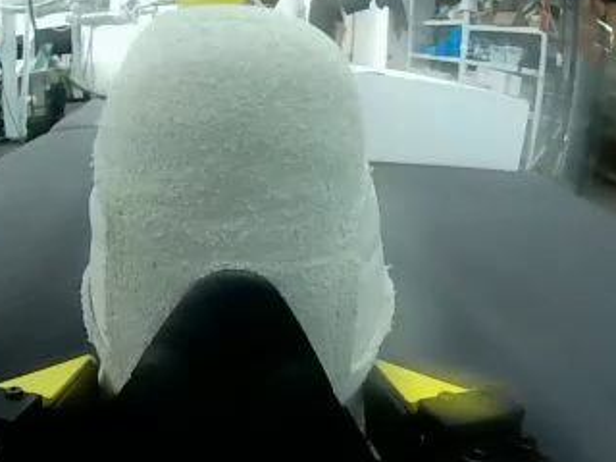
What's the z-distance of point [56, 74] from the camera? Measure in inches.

126.1 in

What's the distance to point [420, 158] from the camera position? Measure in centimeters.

46.4 cm

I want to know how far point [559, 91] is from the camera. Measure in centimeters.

276.6 cm

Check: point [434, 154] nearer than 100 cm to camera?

yep

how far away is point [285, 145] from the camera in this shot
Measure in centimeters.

8.4 cm

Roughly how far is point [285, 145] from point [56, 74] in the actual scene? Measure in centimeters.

422.3 cm

